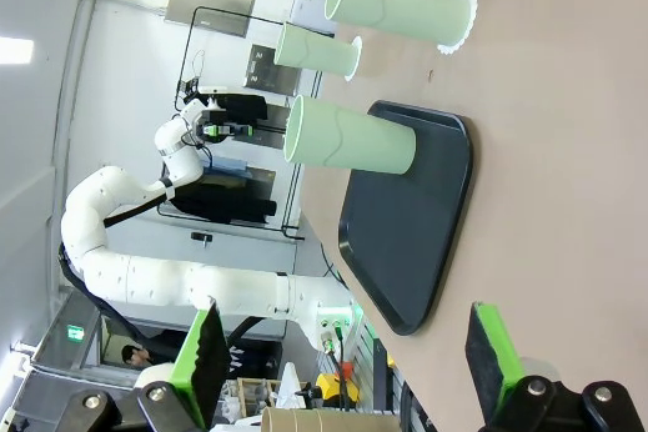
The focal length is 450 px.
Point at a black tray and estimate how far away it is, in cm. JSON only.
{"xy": [400, 219], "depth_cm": 59.1}
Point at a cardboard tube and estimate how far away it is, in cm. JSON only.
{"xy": [291, 431], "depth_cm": 69.4}
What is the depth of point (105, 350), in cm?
442.4
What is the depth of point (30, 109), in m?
2.851
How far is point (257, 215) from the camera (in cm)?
429.0
